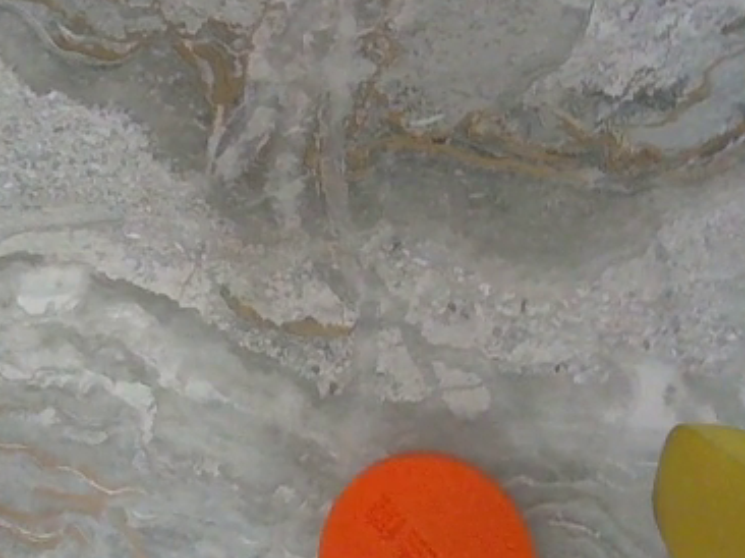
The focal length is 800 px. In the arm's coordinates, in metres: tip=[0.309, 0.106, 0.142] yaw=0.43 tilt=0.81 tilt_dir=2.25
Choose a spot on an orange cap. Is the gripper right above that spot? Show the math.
Orange cap: pixel (428, 556)
Going straight down, the gripper lands at: (382, 457)
Offset right in the picture: about 0.010 m
Offset up in the picture: about -0.022 m
Picture right, in the arm's axes = (cos(yaw), sin(yaw)) = (cos(0.43), sin(0.43)) = (0.909, 0.417)
Picture up, in the arm's axes = (-sin(yaw), cos(yaw)) = (-0.417, 0.909)
Move = offset right * picture right + offset up * picture up = 0.010 * (0.909, 0.417) + (-0.022) * (-0.417, 0.909) = (0.018, -0.016) m
Goal = tip + move = (0.309, 0.106) + (0.018, -0.016) = (0.327, 0.090) m
Distance to move = sqrt(0.018^2 + (-0.016)^2) = 0.024 m
Lined up (within 0.02 m)? 0.024 >= 0.02, so no
